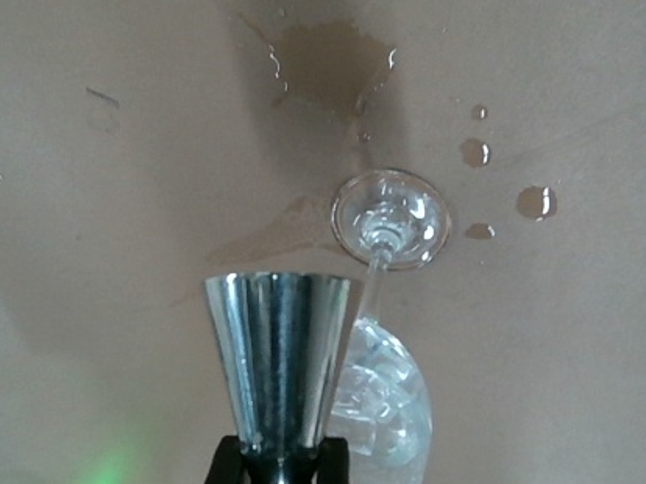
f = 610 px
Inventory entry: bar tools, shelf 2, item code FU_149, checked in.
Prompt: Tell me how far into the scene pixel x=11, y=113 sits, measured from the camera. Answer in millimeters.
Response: Approximately 368mm

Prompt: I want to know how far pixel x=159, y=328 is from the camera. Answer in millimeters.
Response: Approximately 464mm

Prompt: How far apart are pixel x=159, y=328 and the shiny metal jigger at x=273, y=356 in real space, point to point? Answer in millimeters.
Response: Approximately 350mm

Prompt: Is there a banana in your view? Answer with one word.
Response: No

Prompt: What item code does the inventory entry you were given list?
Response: The item code listed is FU_149.

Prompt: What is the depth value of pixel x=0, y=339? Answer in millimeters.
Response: Approximately 530mm

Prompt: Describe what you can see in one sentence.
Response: A shiny metal jigger is held between black gripper fingers in front of a clear stemmed glass, over a beige surface with splashes and drops of liquid.

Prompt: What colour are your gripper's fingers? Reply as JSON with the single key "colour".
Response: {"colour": "black"}

